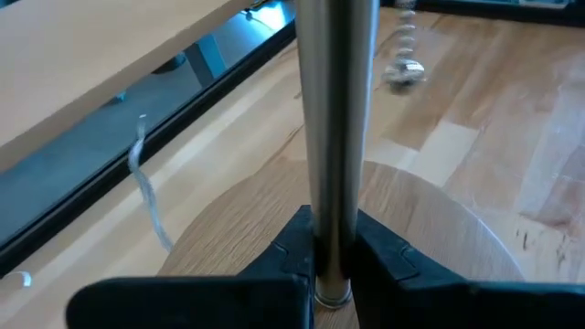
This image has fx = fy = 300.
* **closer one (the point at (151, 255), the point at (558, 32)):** the point at (151, 255)
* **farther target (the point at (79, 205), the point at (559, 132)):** the point at (79, 205)
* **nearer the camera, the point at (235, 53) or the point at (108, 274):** the point at (108, 274)
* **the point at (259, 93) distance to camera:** 436 millimetres
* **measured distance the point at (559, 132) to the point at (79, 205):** 519 millimetres
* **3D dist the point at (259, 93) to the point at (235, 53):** 127 millimetres
